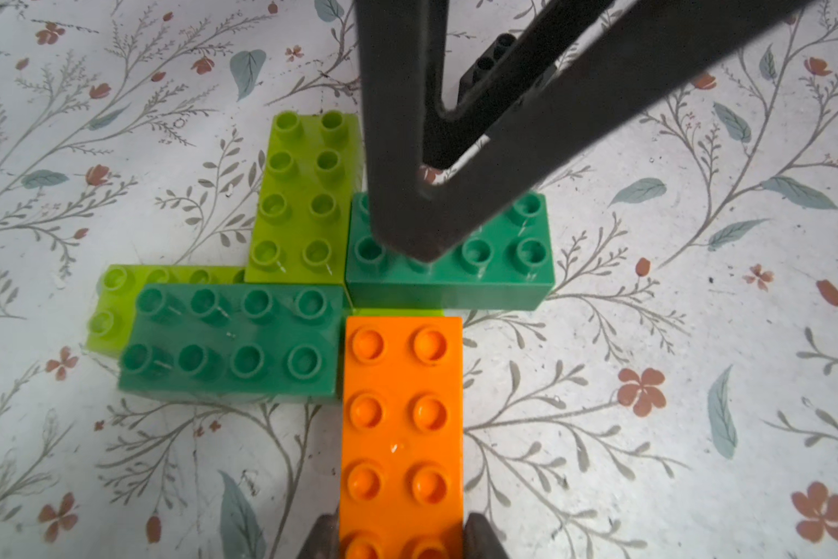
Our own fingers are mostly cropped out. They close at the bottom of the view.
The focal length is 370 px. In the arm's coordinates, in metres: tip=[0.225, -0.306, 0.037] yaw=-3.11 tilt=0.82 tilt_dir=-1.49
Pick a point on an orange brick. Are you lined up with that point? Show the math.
Orange brick: at (401, 441)
Going straight down, the gripper lands at: (407, 532)
Offset right in the image ≈ -0.001 m
Offset up in the image ≈ 0.020 m
Image right, in the arm's axes = (cos(yaw), sin(yaw)) = (cos(-3.11), sin(-3.11)) = (-1.000, -0.032)
Image up, in the arm's axes = (-sin(yaw), cos(yaw)) = (0.032, -1.000)
Move = offset right × image right + offset up × image up = -0.001 × (-1.000, -0.032) + 0.020 × (0.032, -1.000) = (0.002, -0.020) m
New position = tip + move = (0.225, -0.306) + (0.002, -0.020) = (0.227, -0.326) m
Distance to move = √(0.002² + (-0.020)²) = 0.02010 m
Lined up (within 0.02 m)? 0.02010 ≥ 0.02, so no
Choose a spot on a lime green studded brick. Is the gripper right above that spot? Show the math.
Lime green studded brick: at (313, 167)
Going straight down, the gripper lands at: (407, 532)
Offset right in the image ≈ -0.029 m
Offset up in the image ≈ 0.098 m
Image right, in the arm's axes = (cos(yaw), sin(yaw)) = (cos(-3.11), sin(-3.11)) = (-1.000, -0.032)
Image up, in the arm's axes = (-sin(yaw), cos(yaw)) = (0.032, -1.000)
Move = offset right × image right + offset up × image up = -0.029 × (-1.000, -0.032) + 0.098 × (0.032, -1.000) = (0.032, -0.097) m
New position = tip + move = (0.225, -0.306) + (0.032, -0.097) = (0.257, -0.403) m
Distance to move = √(0.032² + (-0.097)²) = 0.102 m
Lined up (within 0.02 m)? 0.102 ≥ 0.02, so no
